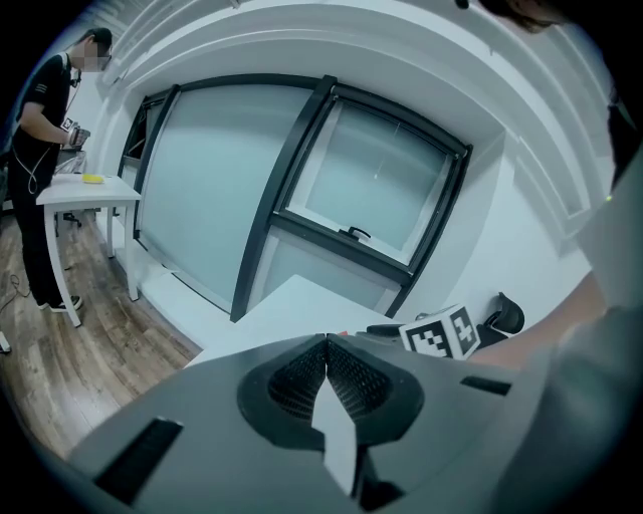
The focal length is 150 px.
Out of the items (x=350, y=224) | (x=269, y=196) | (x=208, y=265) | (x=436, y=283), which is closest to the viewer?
(x=436, y=283)

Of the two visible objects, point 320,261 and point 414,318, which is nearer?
point 414,318

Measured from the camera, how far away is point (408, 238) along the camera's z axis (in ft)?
2.543

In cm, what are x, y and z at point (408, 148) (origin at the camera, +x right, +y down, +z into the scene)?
(46.1, -60.1, 65.4)

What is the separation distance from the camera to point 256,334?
0.261m

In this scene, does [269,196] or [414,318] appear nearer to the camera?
[414,318]

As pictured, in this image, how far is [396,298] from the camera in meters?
0.845

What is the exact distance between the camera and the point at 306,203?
31.52 inches

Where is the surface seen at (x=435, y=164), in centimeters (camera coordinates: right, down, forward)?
(62.3, -52.5, 65.0)

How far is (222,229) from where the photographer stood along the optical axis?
89.3cm

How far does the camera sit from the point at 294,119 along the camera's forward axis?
68.2cm

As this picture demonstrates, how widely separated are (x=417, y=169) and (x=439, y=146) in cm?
20.5

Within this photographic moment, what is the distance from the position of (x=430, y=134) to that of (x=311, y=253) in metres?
0.950

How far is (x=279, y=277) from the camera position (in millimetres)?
925

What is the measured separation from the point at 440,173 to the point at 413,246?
454mm

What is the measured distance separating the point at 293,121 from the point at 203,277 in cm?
127.6

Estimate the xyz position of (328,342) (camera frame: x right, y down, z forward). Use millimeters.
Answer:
(3, 61, 99)

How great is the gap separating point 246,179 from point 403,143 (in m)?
0.920

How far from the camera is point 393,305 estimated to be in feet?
2.771

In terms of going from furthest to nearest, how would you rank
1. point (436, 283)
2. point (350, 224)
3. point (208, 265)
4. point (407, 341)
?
point (208, 265) > point (350, 224) > point (436, 283) > point (407, 341)

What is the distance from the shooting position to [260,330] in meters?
0.276

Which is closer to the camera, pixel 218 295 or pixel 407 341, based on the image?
pixel 407 341

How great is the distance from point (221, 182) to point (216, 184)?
0.153 ft
